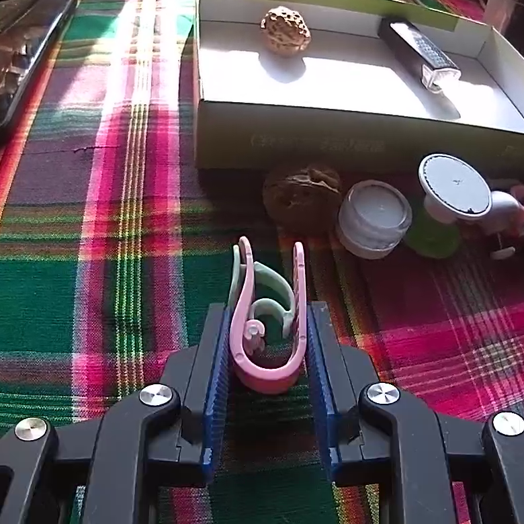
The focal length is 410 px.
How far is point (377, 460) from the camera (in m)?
0.063
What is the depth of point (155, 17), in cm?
26.1
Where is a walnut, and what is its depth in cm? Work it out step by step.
Position in the image: (287, 30)
Endpoints: (266, 38), (306, 23)
Size in the image = √((306 − 266)² + (38 − 23)²) = 43 px
True size ≈ 2.5 cm
Depth = focal length × true size / size in the image = 410 × 2.5 / 43 = 23.8 cm
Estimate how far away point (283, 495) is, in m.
0.101
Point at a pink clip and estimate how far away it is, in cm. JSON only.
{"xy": [246, 330], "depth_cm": 10.9}
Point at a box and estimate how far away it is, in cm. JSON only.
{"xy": [298, 117], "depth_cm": 15.9}
